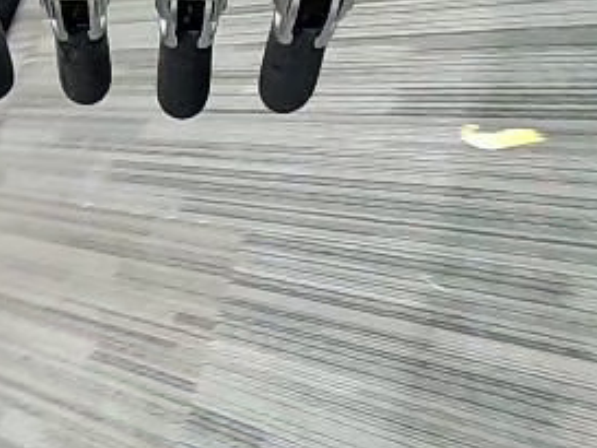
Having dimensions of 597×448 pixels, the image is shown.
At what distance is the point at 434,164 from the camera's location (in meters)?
0.735

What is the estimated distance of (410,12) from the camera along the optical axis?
81.0 cm

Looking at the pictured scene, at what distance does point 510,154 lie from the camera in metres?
0.715

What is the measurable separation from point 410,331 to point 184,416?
0.243 m

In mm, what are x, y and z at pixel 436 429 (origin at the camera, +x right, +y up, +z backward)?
(115, -178, -638)

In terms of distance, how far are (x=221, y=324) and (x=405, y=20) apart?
0.384m

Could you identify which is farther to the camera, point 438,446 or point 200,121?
point 200,121

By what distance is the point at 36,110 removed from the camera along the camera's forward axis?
98.1cm

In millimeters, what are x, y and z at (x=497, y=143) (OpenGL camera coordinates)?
(180, 75, -723)

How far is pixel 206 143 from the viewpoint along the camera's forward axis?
33.23 inches

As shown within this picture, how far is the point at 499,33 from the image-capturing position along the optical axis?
0.764 m

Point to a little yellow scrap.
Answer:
(501, 140)

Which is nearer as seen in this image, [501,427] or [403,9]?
[501,427]

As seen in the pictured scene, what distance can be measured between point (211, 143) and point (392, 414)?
0.378 meters

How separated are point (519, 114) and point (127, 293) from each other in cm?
44.5

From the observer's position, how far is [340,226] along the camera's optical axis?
2.435 feet

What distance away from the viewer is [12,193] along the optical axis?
934 mm
